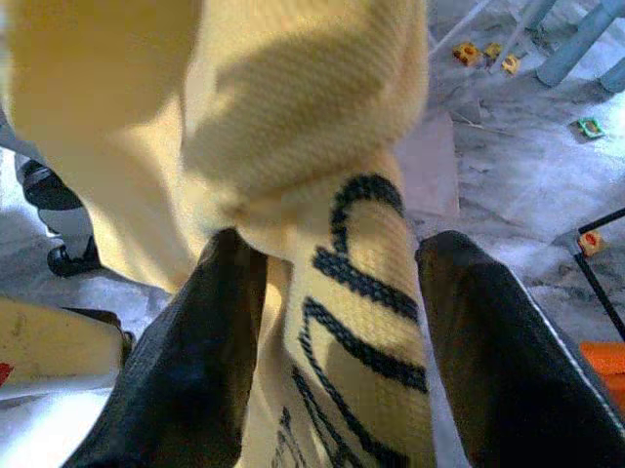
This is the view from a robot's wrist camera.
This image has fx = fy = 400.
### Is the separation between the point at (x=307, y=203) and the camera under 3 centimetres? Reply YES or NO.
NO

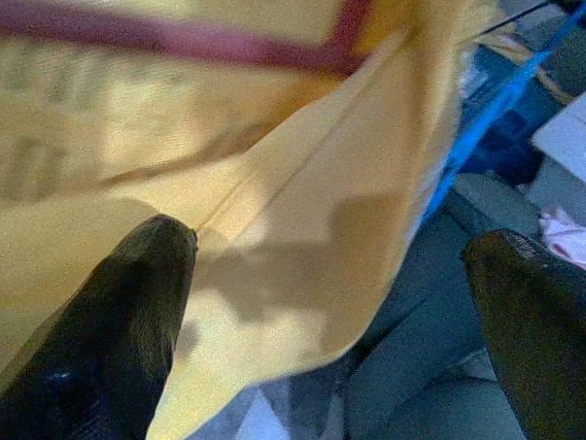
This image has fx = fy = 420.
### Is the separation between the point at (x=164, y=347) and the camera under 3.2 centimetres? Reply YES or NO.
NO

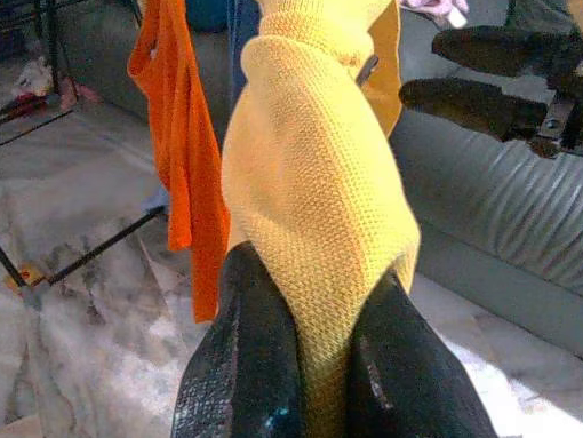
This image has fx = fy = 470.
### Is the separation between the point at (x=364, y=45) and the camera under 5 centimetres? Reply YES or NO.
NO

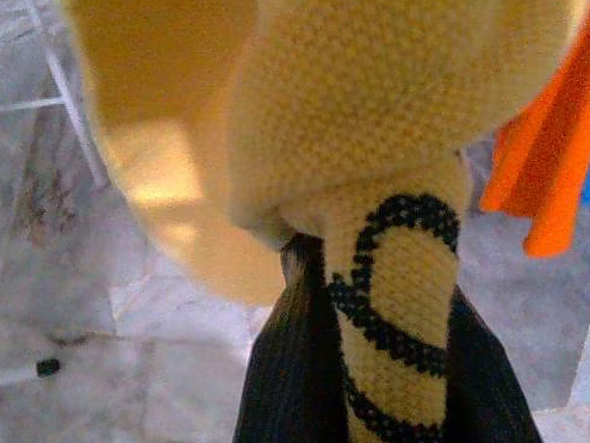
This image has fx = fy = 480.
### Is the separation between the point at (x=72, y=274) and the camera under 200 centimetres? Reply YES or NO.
YES

